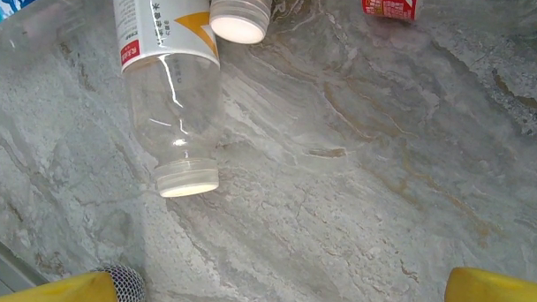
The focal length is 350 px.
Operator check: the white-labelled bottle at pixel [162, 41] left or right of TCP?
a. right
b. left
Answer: b
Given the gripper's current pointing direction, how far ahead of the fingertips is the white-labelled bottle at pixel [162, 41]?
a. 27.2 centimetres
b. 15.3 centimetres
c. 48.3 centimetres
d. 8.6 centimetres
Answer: b
